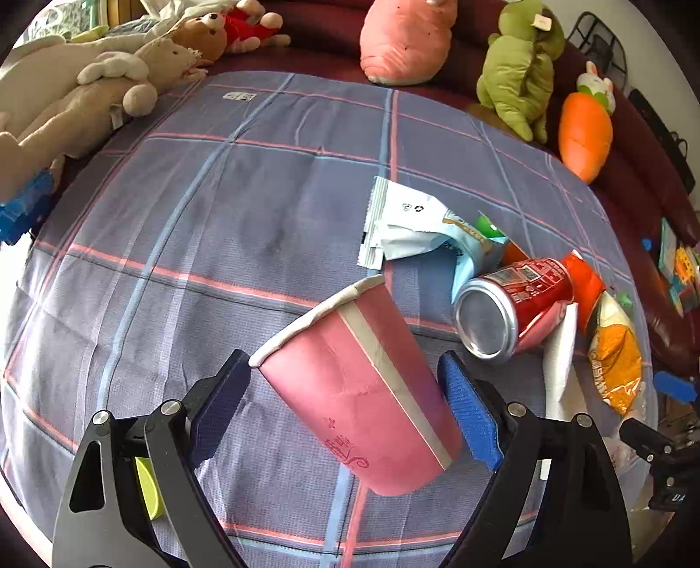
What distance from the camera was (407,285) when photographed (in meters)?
0.19

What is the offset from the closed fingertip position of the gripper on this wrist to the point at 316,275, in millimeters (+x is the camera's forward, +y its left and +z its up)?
(51, 17, 41)

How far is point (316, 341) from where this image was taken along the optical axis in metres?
0.09

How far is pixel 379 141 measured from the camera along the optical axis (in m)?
0.27

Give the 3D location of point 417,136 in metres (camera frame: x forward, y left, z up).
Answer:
(0.295, -0.095, 0.187)

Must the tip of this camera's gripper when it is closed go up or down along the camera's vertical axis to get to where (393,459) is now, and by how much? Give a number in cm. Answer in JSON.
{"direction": "down", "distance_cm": 3.4}

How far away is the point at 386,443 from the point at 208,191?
8.77 inches

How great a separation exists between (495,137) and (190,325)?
500 mm

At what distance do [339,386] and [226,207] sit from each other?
171 millimetres

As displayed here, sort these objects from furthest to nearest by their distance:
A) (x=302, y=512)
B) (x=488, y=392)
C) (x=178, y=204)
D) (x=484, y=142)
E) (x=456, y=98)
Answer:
1. (x=456, y=98)
2. (x=484, y=142)
3. (x=178, y=204)
4. (x=302, y=512)
5. (x=488, y=392)

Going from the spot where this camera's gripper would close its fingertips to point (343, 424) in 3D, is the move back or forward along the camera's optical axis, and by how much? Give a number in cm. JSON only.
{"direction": "back", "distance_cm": 4.2}

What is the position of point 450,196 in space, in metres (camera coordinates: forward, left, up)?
(0.246, -0.109, 0.089)

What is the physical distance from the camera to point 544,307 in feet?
0.45

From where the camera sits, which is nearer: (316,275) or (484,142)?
(316,275)

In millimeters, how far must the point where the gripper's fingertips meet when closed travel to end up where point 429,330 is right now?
74

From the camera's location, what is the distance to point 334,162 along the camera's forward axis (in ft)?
0.79

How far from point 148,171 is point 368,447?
29.4 centimetres

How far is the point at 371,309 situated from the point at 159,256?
0.17 meters

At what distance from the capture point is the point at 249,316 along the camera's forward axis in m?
0.16

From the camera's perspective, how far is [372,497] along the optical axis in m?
0.12

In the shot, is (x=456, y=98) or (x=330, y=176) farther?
(x=456, y=98)

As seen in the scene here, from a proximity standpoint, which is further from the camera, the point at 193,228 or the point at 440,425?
the point at 193,228

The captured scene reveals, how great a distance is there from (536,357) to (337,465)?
178mm

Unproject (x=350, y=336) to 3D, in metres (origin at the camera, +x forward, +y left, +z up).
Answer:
(0.088, -0.003, -0.017)

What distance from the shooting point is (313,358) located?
0.289ft

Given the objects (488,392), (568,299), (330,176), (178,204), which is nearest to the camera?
(488,392)

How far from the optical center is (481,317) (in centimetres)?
14.7
